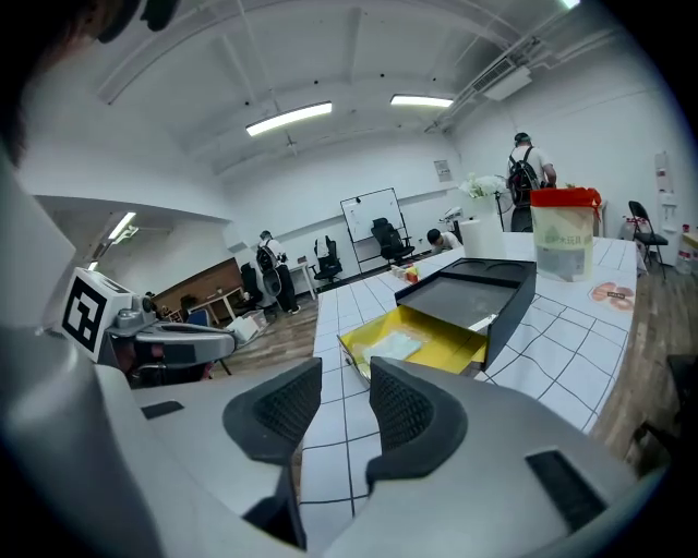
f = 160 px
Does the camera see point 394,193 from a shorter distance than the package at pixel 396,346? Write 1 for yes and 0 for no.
0

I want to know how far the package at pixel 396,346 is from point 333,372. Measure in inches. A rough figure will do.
roughly 5 inches

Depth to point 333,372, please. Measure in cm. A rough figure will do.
roughly 28 centimeters

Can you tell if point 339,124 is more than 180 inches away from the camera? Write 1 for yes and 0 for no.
0

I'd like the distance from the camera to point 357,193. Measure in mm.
roughly 3399 millimeters

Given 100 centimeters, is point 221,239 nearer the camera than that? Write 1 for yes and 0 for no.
0

